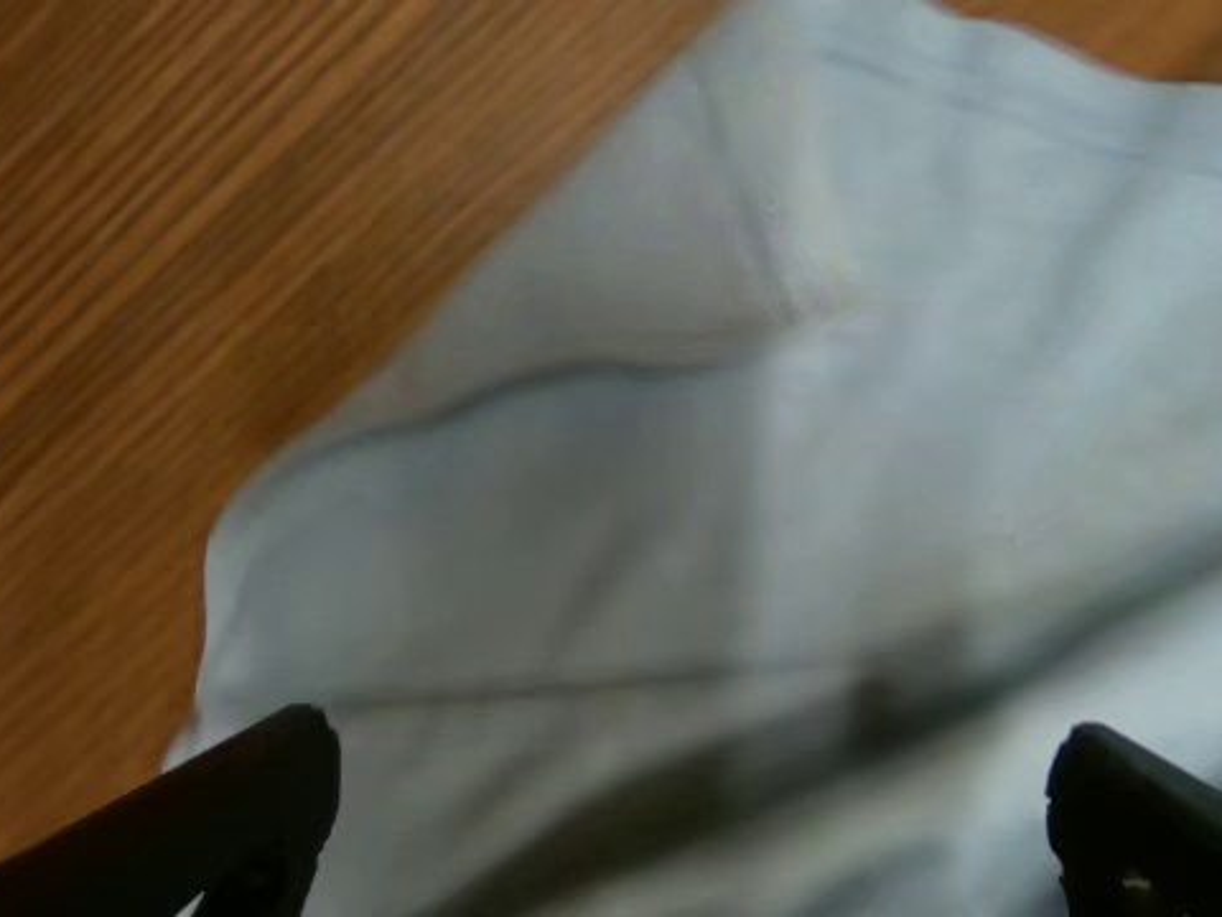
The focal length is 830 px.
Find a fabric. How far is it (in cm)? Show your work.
Location: (846, 403)
Opposite edges: (600, 147), (941, 717)
Size in the image = sqrt((941 - 600)^2 + (717 - 147)^2) = 664 px
True size ≈ 14.5 cm
Depth = focal length * true size / size in the image = 830 * 14.5 / 664 = 18.1 cm
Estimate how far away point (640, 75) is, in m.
0.17
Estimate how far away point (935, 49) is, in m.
0.17
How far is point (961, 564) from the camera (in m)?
0.18
